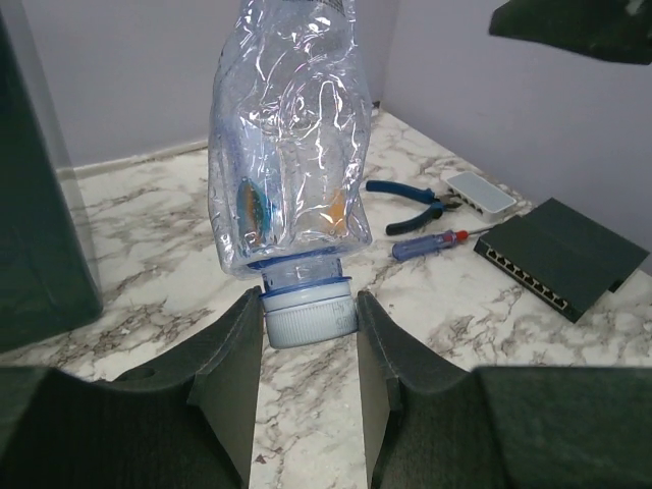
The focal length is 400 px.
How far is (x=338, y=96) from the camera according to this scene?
0.451 feet

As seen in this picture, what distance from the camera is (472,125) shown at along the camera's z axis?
2.539 feet

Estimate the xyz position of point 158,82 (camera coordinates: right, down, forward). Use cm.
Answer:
(-26.8, -26.2, 62.1)

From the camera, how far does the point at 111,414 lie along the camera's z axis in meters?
0.05

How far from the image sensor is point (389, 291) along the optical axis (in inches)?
19.65

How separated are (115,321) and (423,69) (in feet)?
2.40

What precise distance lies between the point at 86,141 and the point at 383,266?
19.30 inches

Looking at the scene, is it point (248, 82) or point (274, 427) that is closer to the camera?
point (248, 82)

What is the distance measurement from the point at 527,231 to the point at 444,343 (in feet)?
0.79

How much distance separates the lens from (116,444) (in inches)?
1.97

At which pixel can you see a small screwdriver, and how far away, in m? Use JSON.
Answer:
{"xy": [428, 243], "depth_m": 0.551}

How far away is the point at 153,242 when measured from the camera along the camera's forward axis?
51.5 centimetres

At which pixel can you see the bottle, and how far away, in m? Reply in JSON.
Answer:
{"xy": [290, 153], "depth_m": 0.131}

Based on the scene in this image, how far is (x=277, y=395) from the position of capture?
38.5cm

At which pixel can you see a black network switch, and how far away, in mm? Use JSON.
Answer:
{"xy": [555, 256], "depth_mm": 547}

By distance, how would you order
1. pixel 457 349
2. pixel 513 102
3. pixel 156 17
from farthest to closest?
pixel 513 102
pixel 156 17
pixel 457 349

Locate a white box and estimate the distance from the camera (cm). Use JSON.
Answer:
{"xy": [484, 193], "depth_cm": 64.9}

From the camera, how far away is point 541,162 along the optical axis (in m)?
0.69

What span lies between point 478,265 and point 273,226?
0.48 meters

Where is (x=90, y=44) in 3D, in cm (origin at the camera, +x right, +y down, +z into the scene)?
(-32.6, -28.0, 53.8)

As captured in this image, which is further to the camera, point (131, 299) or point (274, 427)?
point (131, 299)
